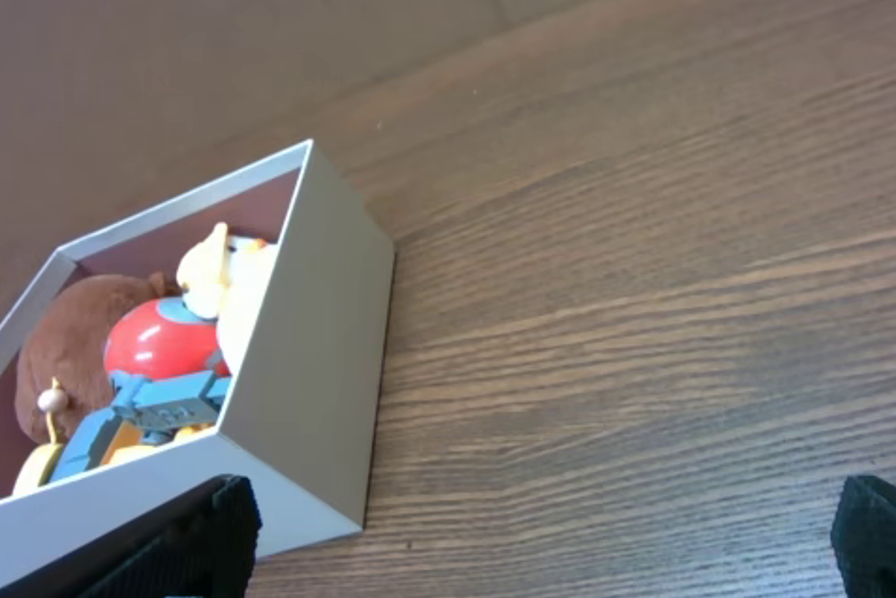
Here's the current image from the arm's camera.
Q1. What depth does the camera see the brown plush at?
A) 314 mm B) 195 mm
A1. A) 314 mm

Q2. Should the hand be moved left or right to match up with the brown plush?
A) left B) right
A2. A) left

